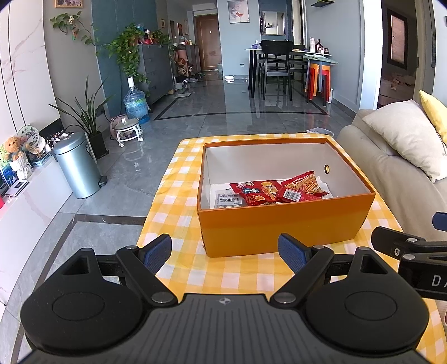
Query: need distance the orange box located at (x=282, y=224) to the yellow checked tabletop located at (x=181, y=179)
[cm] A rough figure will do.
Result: 33
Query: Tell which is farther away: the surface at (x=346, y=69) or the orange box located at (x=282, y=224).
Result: surface at (x=346, y=69)
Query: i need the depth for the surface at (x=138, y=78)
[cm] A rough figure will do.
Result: 222
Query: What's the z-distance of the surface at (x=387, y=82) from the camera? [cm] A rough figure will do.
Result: 222
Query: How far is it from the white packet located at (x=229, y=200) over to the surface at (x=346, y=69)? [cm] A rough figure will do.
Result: 266
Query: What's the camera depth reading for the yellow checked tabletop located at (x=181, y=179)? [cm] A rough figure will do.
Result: 55
